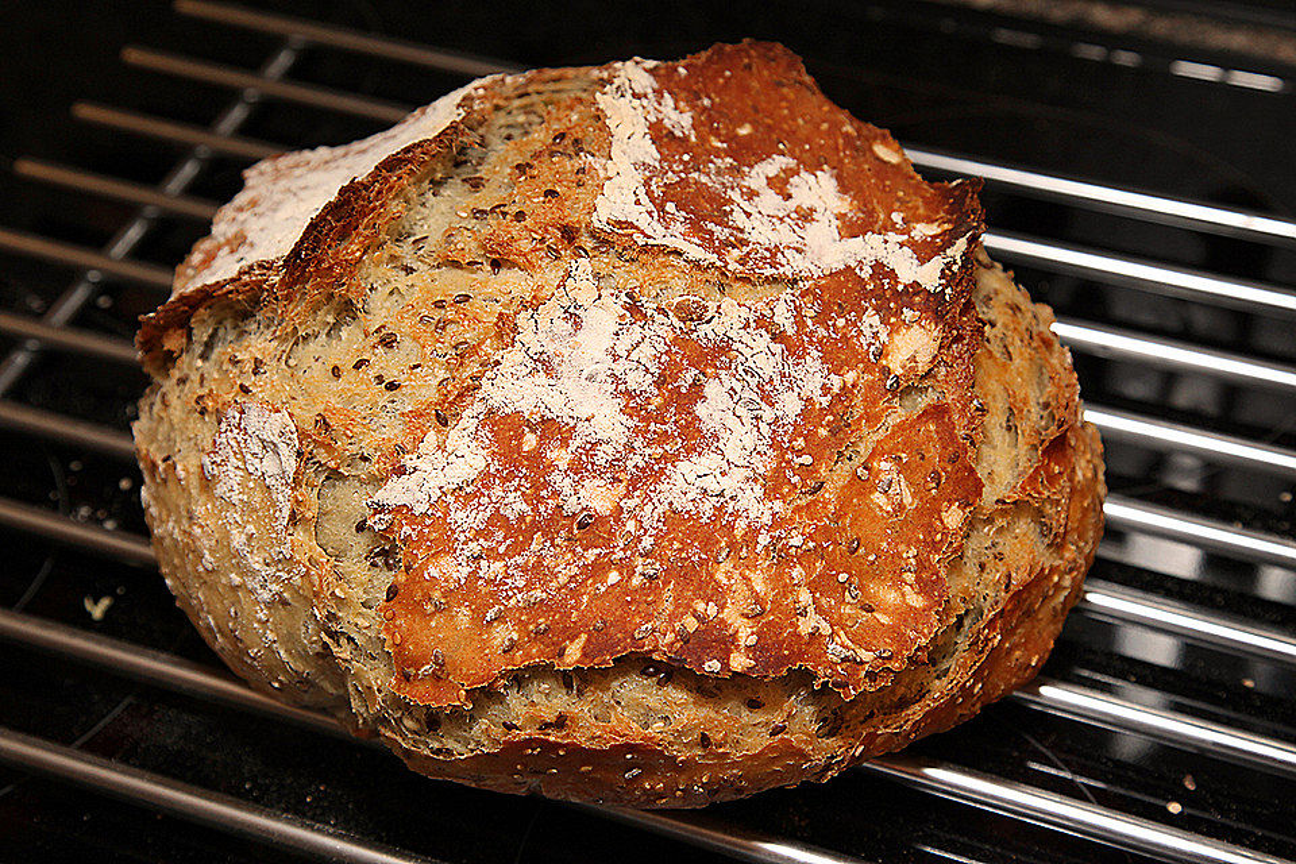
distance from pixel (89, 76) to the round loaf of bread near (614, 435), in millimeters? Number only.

302

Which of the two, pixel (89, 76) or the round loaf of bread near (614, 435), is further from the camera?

pixel (89, 76)

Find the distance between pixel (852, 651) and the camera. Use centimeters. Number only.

44.7

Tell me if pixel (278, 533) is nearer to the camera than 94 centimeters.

Yep.

